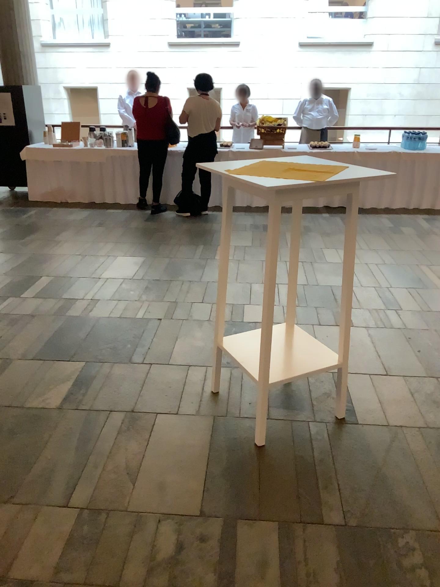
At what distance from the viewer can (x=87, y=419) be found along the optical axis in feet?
7.77

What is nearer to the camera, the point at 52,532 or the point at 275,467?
the point at 52,532

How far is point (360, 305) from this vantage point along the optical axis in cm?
361

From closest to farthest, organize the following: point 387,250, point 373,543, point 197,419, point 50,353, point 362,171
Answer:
point 373,543
point 362,171
point 197,419
point 50,353
point 387,250

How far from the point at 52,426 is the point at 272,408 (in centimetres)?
107

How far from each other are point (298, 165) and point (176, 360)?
1.37 meters

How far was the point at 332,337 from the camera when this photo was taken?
10.9ft

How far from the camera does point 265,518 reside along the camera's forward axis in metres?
1.82

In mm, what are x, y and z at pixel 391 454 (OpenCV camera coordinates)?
(755, 716, 2154)

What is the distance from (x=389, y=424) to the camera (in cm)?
234

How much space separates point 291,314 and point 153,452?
3.05 feet

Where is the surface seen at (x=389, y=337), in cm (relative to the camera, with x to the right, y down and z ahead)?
(109, 29, 314)

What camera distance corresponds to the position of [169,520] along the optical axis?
5.95ft

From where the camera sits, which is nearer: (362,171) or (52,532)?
(52,532)

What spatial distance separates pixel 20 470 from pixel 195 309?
5.75 feet

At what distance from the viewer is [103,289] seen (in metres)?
3.90

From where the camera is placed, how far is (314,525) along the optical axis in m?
1.80

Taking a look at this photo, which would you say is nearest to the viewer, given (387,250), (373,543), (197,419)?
(373,543)

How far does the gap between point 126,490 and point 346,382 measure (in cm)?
127

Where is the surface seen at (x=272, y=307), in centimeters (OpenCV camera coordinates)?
(23, 7, 216)

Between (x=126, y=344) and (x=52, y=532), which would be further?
(x=126, y=344)

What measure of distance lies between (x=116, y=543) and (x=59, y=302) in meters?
2.26

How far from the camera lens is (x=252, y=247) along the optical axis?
4777 mm
